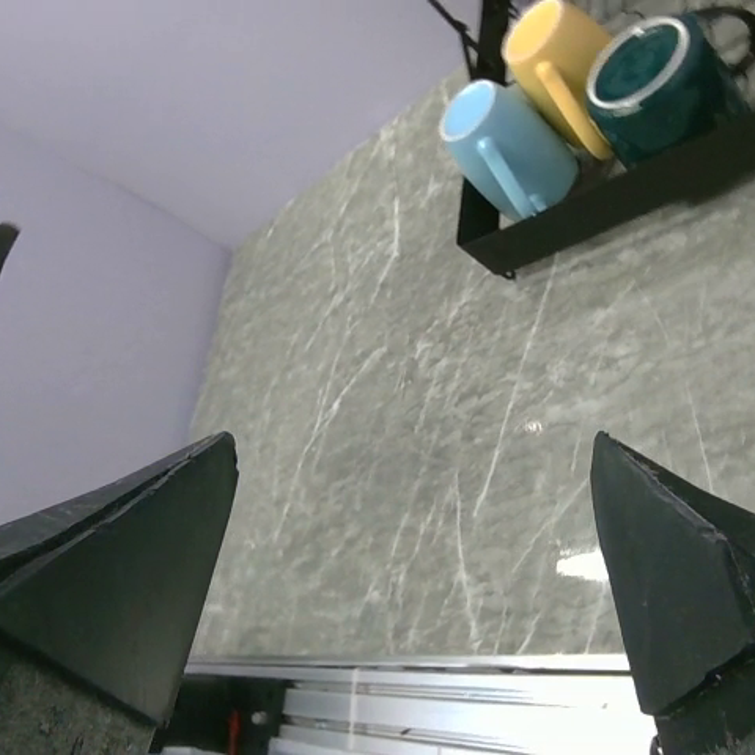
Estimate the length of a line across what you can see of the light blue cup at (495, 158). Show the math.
True size ≈ 7.6 cm
Endpoints: (470, 181), (542, 118)
Size in the image = √((542 - 470)² + (181 - 118)²) = 96 px
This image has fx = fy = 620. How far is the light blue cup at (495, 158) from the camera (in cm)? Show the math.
Depth = focal length · true size / size in the image = 620 · 7.6 / 96 = 49.1 cm
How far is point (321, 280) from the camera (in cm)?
85.0
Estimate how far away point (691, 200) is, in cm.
46.6
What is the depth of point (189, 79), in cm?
85.4
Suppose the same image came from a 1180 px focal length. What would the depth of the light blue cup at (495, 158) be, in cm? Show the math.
Depth = focal length · true size / size in the image = 1180 · 7.6 / 96 = 93.4 cm
